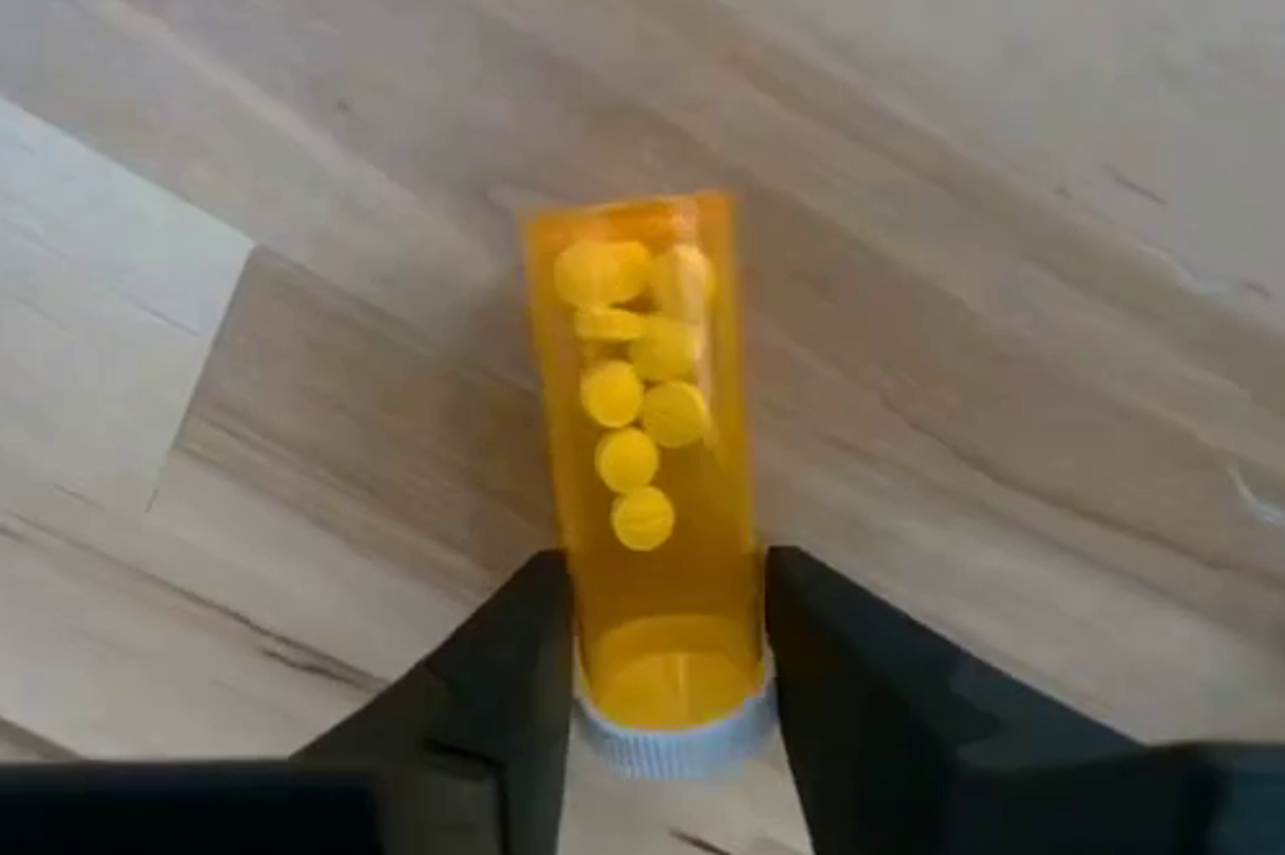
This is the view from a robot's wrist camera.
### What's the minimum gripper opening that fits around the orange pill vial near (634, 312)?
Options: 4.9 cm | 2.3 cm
2.3 cm

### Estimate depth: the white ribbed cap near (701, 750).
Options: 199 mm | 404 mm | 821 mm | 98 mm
98 mm

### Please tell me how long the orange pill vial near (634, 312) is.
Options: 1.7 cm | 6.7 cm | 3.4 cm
6.7 cm

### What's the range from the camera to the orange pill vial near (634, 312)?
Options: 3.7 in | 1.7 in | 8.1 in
3.7 in

